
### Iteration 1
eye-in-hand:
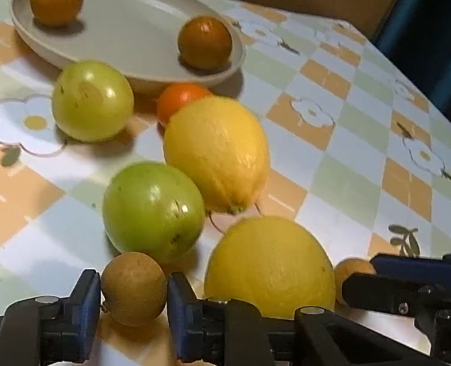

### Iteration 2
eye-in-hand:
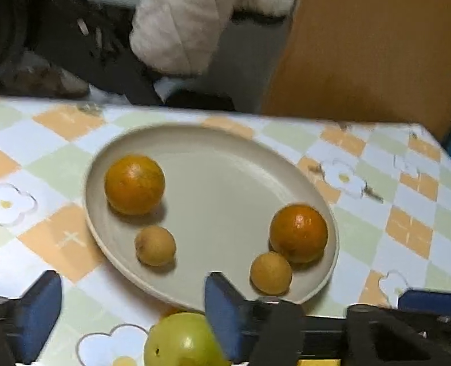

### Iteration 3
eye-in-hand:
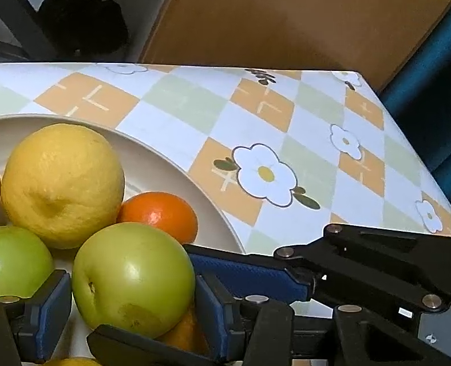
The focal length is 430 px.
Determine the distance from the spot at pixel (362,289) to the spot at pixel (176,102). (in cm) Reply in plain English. Straight-line distance, the spot at pixel (362,289) to the spot at pixel (176,102): 21.4cm.
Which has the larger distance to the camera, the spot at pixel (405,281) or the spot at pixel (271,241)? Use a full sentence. Of the spot at pixel (405,281) and the spot at pixel (271,241), the one with the larger depth is the spot at pixel (271,241).
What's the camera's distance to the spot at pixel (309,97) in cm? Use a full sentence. The estimated depth of the spot at pixel (309,97) from the camera is 41.8cm.
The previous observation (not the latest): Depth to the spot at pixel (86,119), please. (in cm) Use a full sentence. The spot at pixel (86,119) lies at roughly 39.4cm from the camera.
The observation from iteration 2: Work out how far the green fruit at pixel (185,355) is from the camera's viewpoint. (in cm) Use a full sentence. The camera sees the green fruit at pixel (185,355) at a depth of 19.9cm.
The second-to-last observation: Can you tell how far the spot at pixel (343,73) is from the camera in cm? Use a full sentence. The camera's distance to the spot at pixel (343,73) comes out to 63.8cm.
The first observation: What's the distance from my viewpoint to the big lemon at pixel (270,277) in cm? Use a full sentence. The big lemon at pixel (270,277) has a depth from the camera of 16.1cm.
